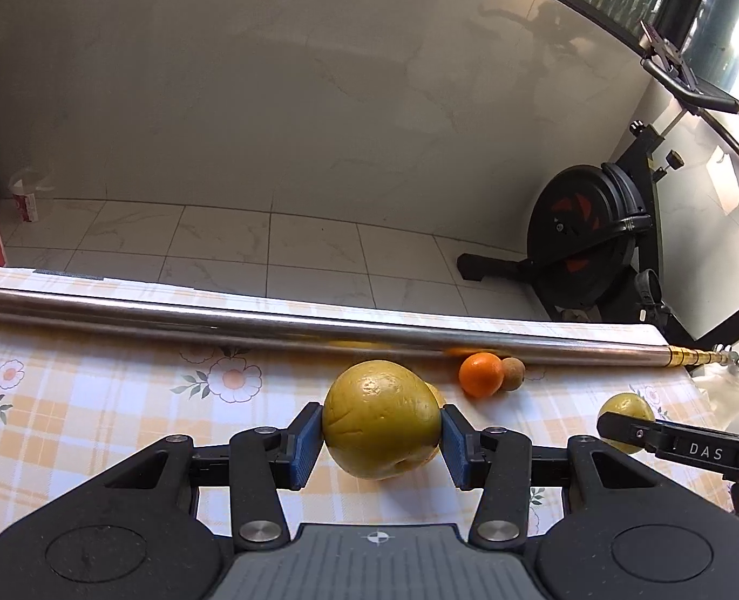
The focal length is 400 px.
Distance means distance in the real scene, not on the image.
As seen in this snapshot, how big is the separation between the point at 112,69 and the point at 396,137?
0.922 m

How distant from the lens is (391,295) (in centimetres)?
118.5

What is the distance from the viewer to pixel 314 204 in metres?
1.331

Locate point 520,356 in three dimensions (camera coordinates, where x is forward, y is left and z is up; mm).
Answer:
(353, -139, -52)

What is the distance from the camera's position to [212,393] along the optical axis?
0.846 feet

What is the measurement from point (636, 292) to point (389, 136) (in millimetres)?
849

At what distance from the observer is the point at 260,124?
1106mm

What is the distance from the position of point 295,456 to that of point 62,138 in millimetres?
1412

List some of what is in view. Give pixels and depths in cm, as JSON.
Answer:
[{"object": "yellow-green round fruit", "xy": [381, 419], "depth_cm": 12.7}, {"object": "long steel pole", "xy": [279, 324], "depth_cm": 29.1}, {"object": "brown round fruit", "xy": [514, 373], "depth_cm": 32.3}, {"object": "exercise bike", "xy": [587, 232], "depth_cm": 107.9}]

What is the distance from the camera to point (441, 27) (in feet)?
3.173

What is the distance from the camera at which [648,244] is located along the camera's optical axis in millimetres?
898

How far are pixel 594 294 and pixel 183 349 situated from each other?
112.2 cm

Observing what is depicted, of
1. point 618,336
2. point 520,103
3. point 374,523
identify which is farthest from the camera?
point 520,103

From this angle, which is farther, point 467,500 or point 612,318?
point 612,318

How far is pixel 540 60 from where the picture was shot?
1052mm

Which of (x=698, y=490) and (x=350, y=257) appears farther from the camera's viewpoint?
(x=350, y=257)

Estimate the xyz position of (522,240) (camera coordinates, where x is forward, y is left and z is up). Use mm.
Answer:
(1561, -622, 248)

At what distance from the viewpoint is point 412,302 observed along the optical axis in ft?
3.898
